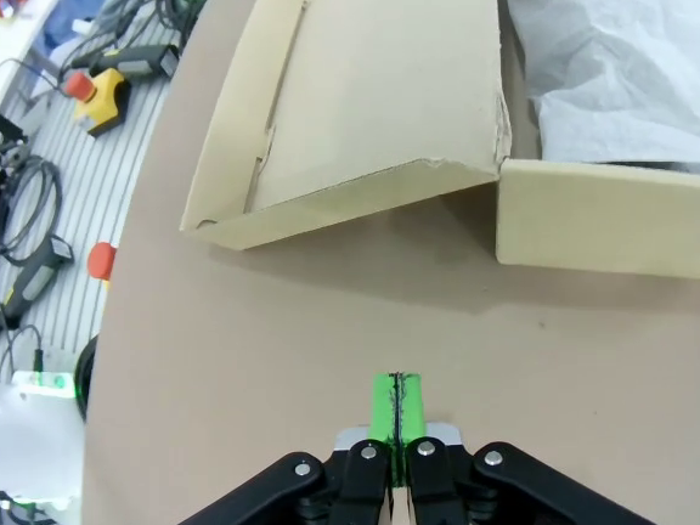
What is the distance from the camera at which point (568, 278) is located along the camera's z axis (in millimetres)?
237

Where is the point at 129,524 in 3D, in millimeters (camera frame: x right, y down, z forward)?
(-179, 210, 279)

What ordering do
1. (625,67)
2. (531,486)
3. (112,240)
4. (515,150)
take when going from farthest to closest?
(112,240) → (515,150) → (625,67) → (531,486)

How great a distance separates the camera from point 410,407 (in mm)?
121

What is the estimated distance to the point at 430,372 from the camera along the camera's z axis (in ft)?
0.812

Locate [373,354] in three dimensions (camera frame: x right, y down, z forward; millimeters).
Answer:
(14, 55, 261)

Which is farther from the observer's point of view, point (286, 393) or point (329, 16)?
point (329, 16)

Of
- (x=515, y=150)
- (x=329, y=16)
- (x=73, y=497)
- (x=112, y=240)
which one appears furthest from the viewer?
(x=112, y=240)

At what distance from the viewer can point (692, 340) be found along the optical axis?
20.1cm

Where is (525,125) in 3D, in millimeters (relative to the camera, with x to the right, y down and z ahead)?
(118, -92, 271)

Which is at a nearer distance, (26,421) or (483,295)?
(483,295)

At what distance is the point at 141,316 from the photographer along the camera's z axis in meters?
0.327

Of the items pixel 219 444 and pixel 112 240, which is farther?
pixel 112 240

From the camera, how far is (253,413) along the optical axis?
0.274m

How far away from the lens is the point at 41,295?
550 millimetres

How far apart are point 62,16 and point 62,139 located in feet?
4.231

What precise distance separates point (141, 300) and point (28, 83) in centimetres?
155.6

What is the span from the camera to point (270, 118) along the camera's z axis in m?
0.335

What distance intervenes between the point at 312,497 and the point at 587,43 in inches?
8.71

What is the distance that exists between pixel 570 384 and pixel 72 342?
0.575 metres

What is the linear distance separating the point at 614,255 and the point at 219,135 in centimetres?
26.9

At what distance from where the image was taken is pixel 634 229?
0.537 ft

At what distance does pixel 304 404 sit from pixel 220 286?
106mm
